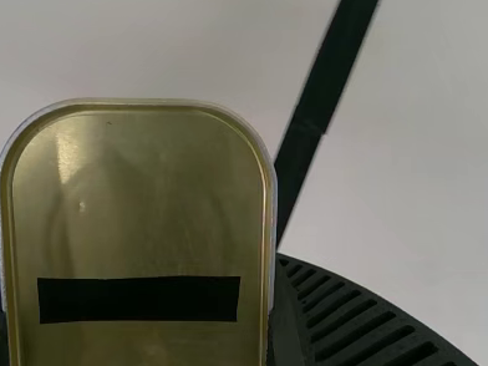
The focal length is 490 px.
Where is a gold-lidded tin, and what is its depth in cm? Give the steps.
Position in the image: (135, 204)
Edges: (8, 317), (267, 317)
Size in the image = 267 - 8 = 259 px
True size ≈ 5.2 cm
Depth = focal length × true size / size in the image = 490 × 5.2 / 259 = 9.8 cm
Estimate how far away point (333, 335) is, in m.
0.086
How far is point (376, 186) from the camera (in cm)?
24.7
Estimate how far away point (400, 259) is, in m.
0.248
